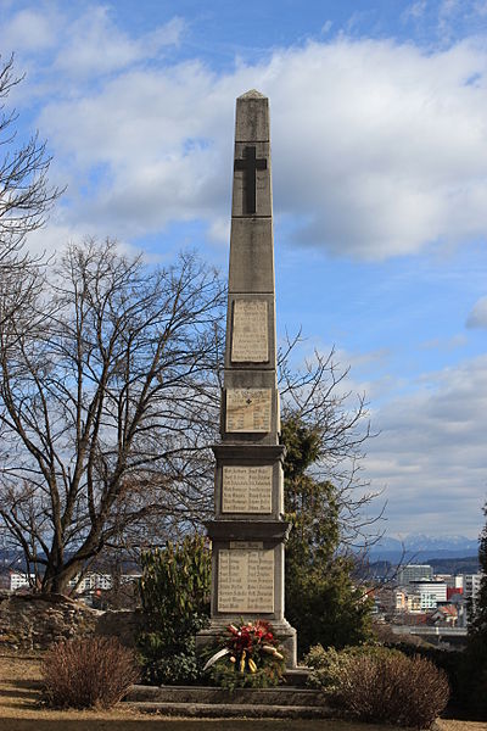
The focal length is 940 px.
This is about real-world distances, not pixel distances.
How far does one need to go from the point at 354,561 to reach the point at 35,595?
689 cm

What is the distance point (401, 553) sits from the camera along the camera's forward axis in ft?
74.0

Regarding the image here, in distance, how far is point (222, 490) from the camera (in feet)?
42.3

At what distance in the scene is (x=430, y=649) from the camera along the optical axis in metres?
16.0

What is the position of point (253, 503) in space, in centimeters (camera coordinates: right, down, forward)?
(14, 189, 1288)

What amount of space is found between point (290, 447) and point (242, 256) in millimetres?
5342

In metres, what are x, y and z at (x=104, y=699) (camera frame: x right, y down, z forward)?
(-1.60, 3.83, 10.76)

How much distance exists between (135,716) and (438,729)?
3.32 metres

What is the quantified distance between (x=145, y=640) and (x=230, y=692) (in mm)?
1727

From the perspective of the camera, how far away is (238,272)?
45.1ft

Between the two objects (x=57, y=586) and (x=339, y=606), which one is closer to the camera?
(x=339, y=606)

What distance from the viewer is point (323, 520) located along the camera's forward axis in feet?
57.9

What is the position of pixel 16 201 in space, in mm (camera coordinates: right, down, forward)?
(-3425, -2470, 14164)

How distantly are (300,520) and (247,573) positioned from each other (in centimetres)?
475

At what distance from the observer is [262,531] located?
1268 centimetres

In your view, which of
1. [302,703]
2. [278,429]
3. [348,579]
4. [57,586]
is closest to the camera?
[302,703]

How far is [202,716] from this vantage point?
10.7 m

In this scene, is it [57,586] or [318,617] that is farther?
[57,586]

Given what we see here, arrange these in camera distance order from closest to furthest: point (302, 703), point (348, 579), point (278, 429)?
point (302, 703), point (278, 429), point (348, 579)

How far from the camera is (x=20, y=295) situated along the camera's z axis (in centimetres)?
1877

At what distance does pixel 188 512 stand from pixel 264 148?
9316mm

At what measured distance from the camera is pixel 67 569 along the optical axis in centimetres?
2108

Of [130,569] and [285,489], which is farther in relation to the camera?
[130,569]
